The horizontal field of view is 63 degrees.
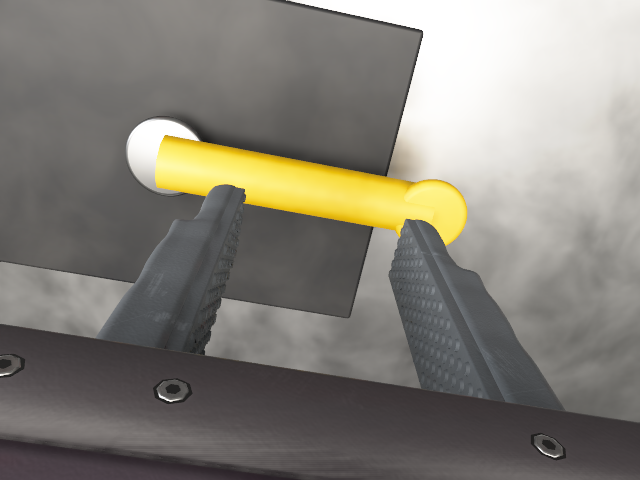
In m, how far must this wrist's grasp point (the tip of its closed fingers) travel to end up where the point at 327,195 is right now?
0.06

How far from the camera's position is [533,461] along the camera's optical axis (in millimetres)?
68

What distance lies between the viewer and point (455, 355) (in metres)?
0.12

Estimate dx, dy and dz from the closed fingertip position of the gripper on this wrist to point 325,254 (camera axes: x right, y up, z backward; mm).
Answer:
(3, -10, -103)

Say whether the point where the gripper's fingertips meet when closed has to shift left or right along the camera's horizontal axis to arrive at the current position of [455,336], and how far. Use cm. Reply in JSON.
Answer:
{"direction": "right", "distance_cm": 3.1}

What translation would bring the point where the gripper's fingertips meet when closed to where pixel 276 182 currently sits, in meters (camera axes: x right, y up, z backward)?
(-0.020, 0.024, -0.056)

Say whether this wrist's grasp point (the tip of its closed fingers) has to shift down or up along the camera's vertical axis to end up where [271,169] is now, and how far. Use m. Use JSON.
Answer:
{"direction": "up", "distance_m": 0.030}

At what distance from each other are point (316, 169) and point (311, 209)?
0.74 inches

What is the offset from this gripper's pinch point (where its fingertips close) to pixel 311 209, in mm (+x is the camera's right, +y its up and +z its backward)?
(-4, 12, -63)

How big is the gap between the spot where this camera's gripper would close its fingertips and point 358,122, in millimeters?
95

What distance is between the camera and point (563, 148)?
0.32 metres

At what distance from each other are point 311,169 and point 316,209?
19 mm

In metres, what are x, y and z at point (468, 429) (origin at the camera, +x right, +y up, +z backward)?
(0.020, -0.026, -0.071)

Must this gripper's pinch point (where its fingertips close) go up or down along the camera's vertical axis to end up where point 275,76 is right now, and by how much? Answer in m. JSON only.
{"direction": "up", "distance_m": 0.076}

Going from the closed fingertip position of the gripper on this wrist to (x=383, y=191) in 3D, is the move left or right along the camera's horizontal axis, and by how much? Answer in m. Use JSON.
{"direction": "right", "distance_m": 0.030}

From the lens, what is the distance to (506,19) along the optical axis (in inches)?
11.33

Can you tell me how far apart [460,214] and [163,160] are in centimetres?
14.0

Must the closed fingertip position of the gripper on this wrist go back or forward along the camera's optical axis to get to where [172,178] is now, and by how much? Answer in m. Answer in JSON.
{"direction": "forward", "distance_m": 0.054}

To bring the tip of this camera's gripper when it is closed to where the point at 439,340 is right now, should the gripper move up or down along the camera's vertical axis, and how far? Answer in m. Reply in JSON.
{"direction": "down", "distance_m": 0.026}

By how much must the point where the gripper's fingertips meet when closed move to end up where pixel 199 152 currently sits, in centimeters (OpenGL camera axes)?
(-5.5, 3.8, -5.4)
